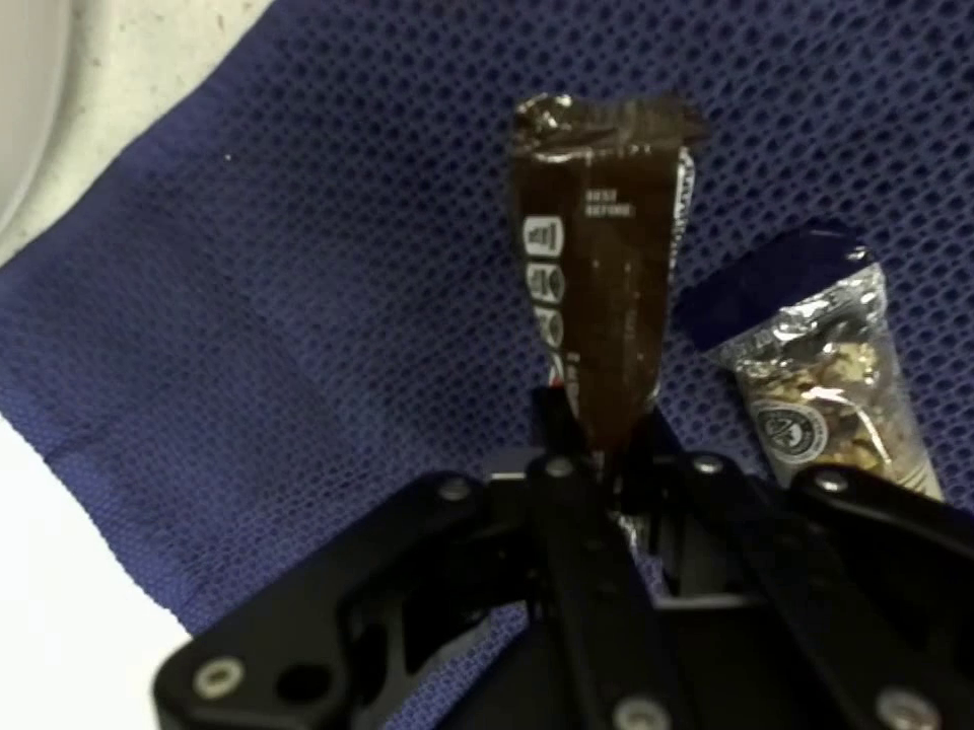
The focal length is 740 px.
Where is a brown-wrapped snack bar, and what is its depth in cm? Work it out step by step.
Pixel: (601, 153)
Opposite edges: (519, 250), (670, 280)
Size in the image = sqrt((670 - 519)**2 + (280 - 250)**2) = 154 px
True size ~ 2.7 cm
Depth = focal length * true size / size in the image = 740 * 2.7 / 154 = 13.0 cm
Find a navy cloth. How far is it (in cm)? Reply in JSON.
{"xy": [250, 346], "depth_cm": 22.5}
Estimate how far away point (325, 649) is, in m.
0.087
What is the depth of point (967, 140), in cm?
16.5
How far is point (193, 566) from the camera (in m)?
0.273
